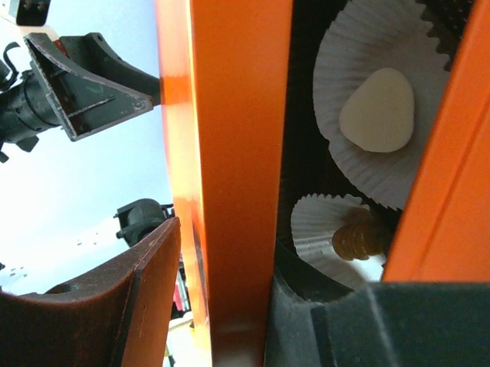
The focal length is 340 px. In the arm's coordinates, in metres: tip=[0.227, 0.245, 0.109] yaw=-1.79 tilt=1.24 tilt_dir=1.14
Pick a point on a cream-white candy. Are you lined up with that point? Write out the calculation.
Cream-white candy: at (378, 110)
Going straight down, the gripper lands at: (344, 192)
Gap right in the picture: about 0.000 m
Gap up in the picture: about 0.044 m
Picture right, in the arm's axes = (cos(yaw), sin(yaw)) = (cos(-1.79), sin(-1.79)) = (-0.217, -0.976)
Picture up, in the arm's axes = (-sin(yaw), cos(yaw)) = (0.976, -0.217)
Move = gap right * picture right + gap up * picture up = 0.000 * (-0.217, -0.976) + 0.044 * (0.976, -0.217) = (0.043, -0.010) m
Goal = tip + move = (0.227, 0.245) + (0.043, -0.010) = (0.270, 0.235) m
Distance to move = sqrt(0.043^2 + (-0.010)^2) = 0.044 m
Lined up (within 0.02 m)? 0.044 >= 0.02, so no
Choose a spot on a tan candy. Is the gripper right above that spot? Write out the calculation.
Tan candy: at (355, 241)
Going straight down, the gripper lands at: (344, 192)
Gap right in the picture: about 0.006 m
Gap up in the picture: about -0.035 m
Picture right, in the arm's axes = (cos(yaw), sin(yaw)) = (cos(-1.79), sin(-1.79)) = (-0.217, -0.976)
Picture up, in the arm's axes = (-sin(yaw), cos(yaw)) = (0.976, -0.217)
Move = gap right * picture right + gap up * picture up = 0.006 * (-0.217, -0.976) + (-0.035) * (0.976, -0.217) = (-0.035, 0.002) m
Goal = tip + move = (0.227, 0.245) + (-0.035, 0.002) = (0.192, 0.247) m
Distance to move = sqrt((-0.035)^2 + 0.002^2) = 0.035 m
Lined up (within 0.02 m)? 0.035 >= 0.02, so no
